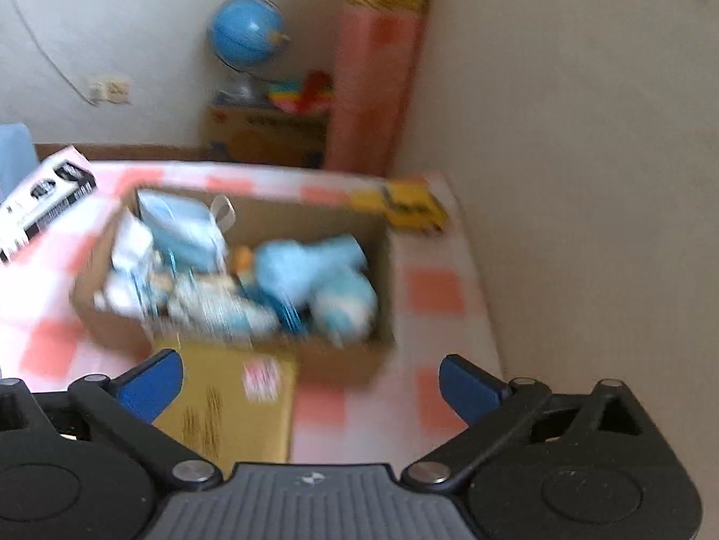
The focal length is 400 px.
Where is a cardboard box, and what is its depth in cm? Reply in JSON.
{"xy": [262, 220], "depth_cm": 34.5}
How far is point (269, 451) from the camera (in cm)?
19.8
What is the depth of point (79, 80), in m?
1.115
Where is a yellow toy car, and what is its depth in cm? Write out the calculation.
Pixel: (405, 203)
Opposite edges: (350, 198), (444, 209)
Apparent span = √((444 - 350)² + (209 - 198)²) = 95 px
True span ≈ 10.1 cm
Depth = focal length × true span / apparent span = 400 × 10.1 / 95 = 42.5 cm
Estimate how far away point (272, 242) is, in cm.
36.0
